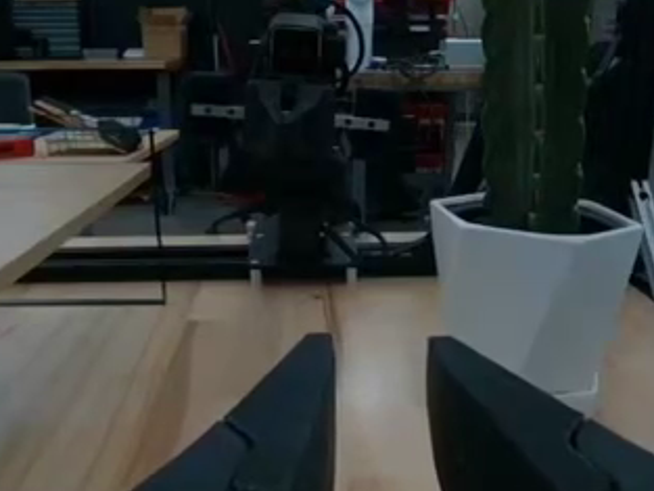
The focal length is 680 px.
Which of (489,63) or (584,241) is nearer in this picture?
(584,241)

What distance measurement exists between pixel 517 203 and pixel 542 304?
2.81 inches

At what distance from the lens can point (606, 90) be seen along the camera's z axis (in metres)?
0.733

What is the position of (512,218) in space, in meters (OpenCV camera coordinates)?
(0.127, -0.018, 0.465)

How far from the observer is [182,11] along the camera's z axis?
14.608 ft

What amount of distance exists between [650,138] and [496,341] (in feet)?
1.349

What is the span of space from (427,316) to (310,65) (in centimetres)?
26.2

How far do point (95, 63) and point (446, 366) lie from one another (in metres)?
4.712

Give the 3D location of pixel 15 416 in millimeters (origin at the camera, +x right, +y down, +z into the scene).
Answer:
(-225, 124, 482)

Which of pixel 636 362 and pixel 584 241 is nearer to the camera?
pixel 584 241

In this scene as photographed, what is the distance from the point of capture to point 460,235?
0.446 m

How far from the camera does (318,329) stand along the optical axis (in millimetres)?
633

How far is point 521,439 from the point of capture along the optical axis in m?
0.070

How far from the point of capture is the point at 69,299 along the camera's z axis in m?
0.704

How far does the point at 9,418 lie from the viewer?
1.570 ft

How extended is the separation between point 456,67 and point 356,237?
65.73 inches

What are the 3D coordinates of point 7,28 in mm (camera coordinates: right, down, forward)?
(-2103, -1428, 4422)

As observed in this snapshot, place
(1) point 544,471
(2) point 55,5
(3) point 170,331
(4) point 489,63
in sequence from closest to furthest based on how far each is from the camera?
(1) point 544,471, (4) point 489,63, (3) point 170,331, (2) point 55,5

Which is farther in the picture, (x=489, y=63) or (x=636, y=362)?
(x=636, y=362)

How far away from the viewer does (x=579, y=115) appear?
44.0 centimetres

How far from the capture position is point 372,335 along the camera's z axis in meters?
0.623

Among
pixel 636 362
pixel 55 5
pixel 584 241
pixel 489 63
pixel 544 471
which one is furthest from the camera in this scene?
pixel 55 5

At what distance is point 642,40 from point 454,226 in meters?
0.417
